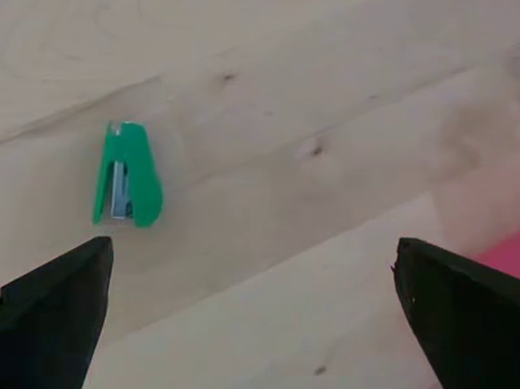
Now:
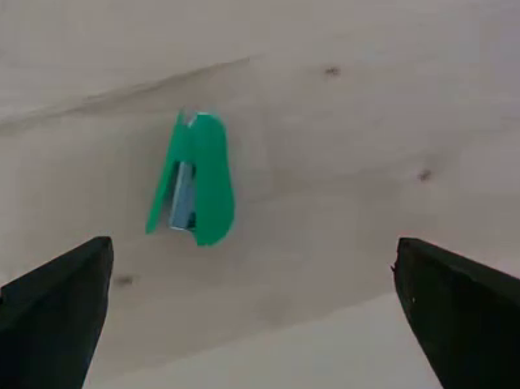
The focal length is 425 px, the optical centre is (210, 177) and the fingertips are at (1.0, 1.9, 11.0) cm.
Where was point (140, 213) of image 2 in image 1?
[85, 210]
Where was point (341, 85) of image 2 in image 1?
[237, 87]
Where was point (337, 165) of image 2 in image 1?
[244, 151]
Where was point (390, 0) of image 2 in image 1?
[265, 17]
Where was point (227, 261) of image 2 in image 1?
[163, 240]
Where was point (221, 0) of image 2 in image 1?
[131, 32]
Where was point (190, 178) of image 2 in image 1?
[123, 174]
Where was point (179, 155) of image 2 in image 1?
[112, 158]
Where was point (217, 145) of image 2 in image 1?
[142, 146]
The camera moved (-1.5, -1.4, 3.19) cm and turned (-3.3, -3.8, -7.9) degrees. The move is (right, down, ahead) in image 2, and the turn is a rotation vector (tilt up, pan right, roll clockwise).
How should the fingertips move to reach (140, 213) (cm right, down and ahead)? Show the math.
In image 1: (85, 210)
Lens distortion: small
Corrected for the turn = (85, 210) rotated by (3.3, 3.8, 7.9) degrees = (114, 170)
Disparity in y = 170 - 213 = -43 px
Pixels from centre = 170 - 177 = -7 px
Depth = (focal length * move down - pixels from centre * move ahead) / disparity = (425 * (-1.4) - (-7) * 3.19) / (-43) = (-595 - (-22.33)) / (-43) = -572.67 / (-43) = 13.3 cm
Right of the camera = (x - centre x) * depth / focal length = (140 - 210) * 13.3 / 425 = -2.2 cm
Down from the camera = (y - centre y) * depth / focal length = (213 - 177) * 13.3 / 425 = 1.1 cm
Offset = (right, down, depth) - fingertips = (-2.2, 1.1, 13.3) - (1.0, 1.9, 11.0) = (-3.2, -0.8, 2.3) cm
Would closing now pinch that exact spot? no
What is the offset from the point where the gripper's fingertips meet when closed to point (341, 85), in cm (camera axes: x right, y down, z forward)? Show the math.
In image 1: (237, 87)
Lens distortion: small
Corrected for the turn = (237, 87) rotated by (3.3, 3.8, 7.9) degrees = (280, 67)
Disparity in x = 280 - 341 = -61 px
Pixels from centre = 280 - 210 = 70 px
Depth = (focal length * move right - pixels from centre * move ahead) / disparity = (425 * (-1.5) - 70 * 3.19) / (-61) = (-637.5 - 223.3) / (-61) = -860.8 / (-61) = 14.1 cm
Right of the camera = (x - centre x) * depth / focal length = (341 - 210) * 14.1 / 425 = 4.3 cm
Down from the camera = (y - centre y) * depth / focal length = (85 - 177) * 14.1 / 425 = -3.1 cm
Offset = (right, down, depth) - fingertips = (4.3, -3.1, 14.1) - (1.0, 1.9, 11.0) = (3.3, -5.0, 3.1) cm
Would closing now pinch that exact spot? no
